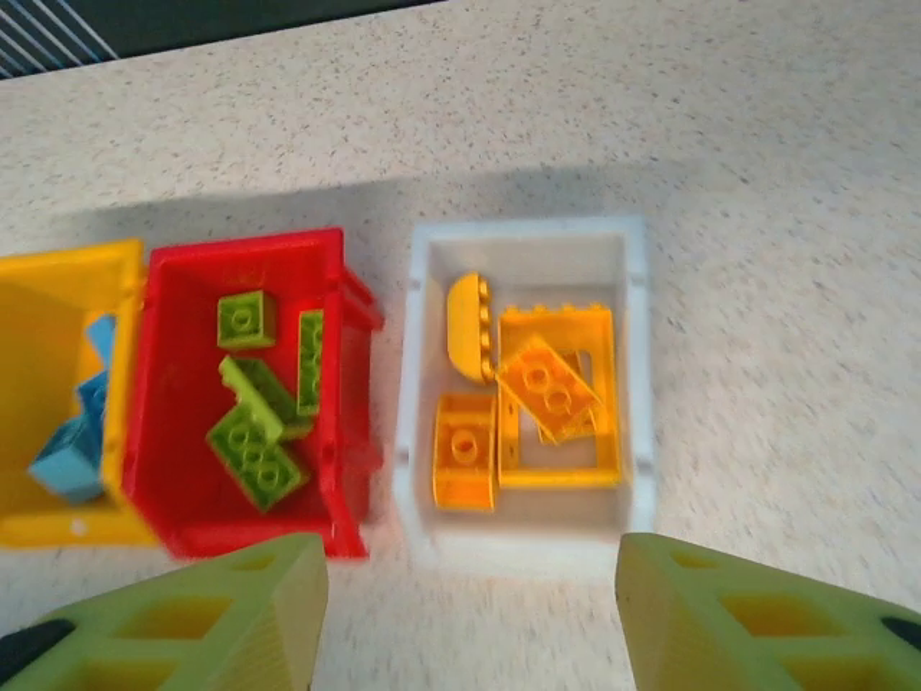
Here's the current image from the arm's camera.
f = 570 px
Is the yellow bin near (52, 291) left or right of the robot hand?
left
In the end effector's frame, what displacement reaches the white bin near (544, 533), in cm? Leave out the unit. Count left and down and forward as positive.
[-4.0, 13.8, 14.8]
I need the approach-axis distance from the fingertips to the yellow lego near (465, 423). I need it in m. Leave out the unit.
0.190
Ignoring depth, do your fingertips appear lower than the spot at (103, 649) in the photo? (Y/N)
N.
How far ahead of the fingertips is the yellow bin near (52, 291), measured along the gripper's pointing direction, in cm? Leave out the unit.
28.3
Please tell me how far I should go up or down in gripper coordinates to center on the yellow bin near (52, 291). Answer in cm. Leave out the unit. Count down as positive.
5.7
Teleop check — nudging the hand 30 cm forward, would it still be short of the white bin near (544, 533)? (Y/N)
N.
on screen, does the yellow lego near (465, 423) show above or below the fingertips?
Above.
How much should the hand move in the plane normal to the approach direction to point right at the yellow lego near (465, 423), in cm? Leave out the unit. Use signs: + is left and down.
[0.1, 9.9]
